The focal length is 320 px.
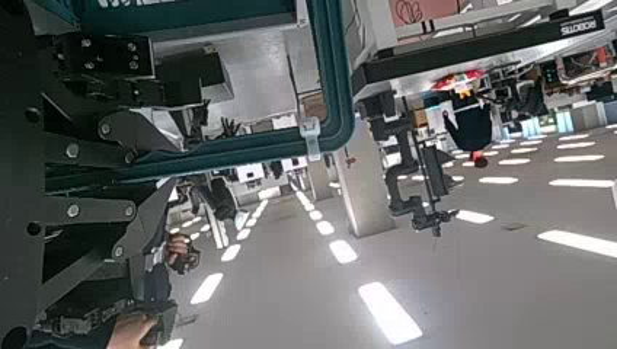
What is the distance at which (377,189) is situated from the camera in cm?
542.6

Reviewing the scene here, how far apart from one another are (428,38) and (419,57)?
0.195 m

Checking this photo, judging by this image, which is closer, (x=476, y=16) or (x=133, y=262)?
(x=133, y=262)

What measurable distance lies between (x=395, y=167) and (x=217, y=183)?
1404mm

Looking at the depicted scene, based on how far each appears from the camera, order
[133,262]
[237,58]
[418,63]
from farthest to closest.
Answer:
[237,58]
[418,63]
[133,262]

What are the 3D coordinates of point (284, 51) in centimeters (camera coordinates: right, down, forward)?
(-24.2, -118.5, 293.5)

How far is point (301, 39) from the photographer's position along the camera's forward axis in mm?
2750

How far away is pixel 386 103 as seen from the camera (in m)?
1.654

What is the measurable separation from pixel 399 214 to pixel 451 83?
772mm

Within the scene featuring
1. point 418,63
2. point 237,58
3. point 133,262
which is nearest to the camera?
point 133,262

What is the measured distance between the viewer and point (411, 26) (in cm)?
144.9

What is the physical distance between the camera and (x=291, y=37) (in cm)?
266.0

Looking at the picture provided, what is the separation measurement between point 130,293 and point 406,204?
1.415 meters

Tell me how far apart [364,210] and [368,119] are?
12.611 ft

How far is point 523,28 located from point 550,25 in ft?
0.439

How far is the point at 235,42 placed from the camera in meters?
2.512

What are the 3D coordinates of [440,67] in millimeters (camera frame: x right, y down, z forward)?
(580, -498, 1407)

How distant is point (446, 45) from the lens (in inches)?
55.91

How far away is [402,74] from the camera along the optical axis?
137.8cm

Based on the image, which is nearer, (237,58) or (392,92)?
(392,92)

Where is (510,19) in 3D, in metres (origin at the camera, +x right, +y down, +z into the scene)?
(1.009, -0.806, 1.582)

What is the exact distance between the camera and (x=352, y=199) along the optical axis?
543.8 cm

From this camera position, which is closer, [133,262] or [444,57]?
[133,262]
